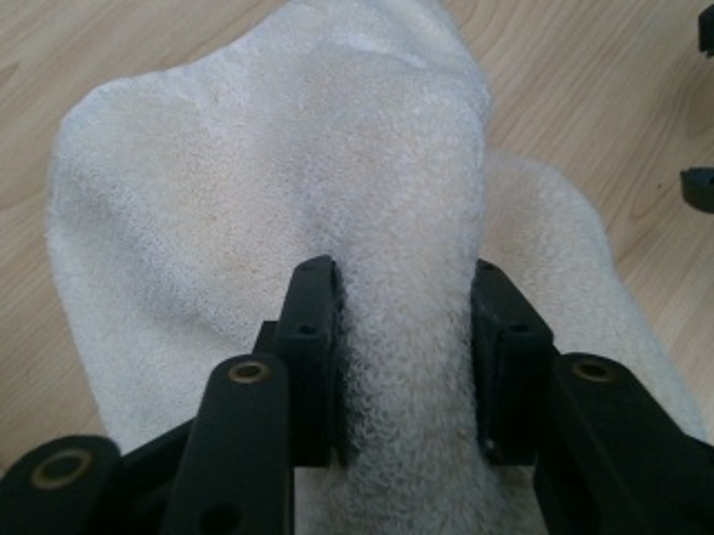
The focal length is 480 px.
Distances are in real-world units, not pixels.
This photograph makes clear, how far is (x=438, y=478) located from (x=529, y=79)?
0.228 m

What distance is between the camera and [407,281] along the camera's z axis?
0.091m

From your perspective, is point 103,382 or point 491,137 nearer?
point 103,382

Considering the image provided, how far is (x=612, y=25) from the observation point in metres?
0.264

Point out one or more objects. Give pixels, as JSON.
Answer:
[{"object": "towel", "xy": [338, 177]}]

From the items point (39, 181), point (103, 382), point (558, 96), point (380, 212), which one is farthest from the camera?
point (558, 96)

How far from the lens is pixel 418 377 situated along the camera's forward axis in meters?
0.084

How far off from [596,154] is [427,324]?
199 millimetres

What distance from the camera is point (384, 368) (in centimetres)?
8.6

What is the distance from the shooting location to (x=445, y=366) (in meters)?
0.086

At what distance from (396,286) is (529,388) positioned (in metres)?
0.029

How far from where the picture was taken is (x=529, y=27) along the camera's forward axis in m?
0.259

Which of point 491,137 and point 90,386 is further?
point 491,137

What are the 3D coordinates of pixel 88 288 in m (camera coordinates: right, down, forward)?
(-0.104, 0.008, 0.183)

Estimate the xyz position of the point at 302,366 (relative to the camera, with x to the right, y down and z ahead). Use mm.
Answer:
(-9, 16, 77)

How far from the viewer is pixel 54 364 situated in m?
0.194

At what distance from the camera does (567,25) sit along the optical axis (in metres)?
0.261

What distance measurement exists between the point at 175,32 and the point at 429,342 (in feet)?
0.743
